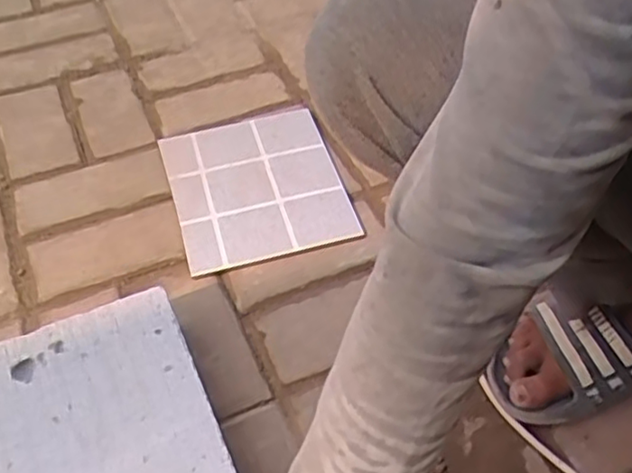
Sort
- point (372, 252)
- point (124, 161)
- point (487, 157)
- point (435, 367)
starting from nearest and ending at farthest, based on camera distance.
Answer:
point (487, 157), point (435, 367), point (372, 252), point (124, 161)

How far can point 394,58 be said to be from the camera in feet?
1.285

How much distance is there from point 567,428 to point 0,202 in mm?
728

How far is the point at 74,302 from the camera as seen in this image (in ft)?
2.462

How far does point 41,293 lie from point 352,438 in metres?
0.524

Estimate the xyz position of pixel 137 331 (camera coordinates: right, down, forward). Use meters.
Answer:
(-0.171, 0.091, 0.634)

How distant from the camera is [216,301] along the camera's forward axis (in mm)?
755

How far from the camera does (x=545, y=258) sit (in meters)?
0.332

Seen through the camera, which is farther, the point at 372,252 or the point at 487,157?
the point at 372,252

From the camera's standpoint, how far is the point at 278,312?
740mm

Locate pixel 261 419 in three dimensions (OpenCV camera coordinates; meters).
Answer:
(-0.054, 0.181, 0.656)

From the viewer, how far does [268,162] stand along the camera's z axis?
2.870 ft

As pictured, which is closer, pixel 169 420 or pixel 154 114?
pixel 169 420

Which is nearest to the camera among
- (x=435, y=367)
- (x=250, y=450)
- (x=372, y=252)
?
(x=435, y=367)

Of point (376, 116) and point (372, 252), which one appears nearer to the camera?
point (376, 116)

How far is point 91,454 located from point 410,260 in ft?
1.204

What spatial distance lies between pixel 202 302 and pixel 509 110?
528mm

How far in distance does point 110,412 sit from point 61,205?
1.189ft

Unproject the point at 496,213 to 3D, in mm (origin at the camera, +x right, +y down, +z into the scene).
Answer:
(84, -11, 309)

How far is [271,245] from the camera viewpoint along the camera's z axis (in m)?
0.793

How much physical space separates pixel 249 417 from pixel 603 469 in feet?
1.109

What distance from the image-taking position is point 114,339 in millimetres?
633

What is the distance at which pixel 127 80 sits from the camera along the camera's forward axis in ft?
3.367
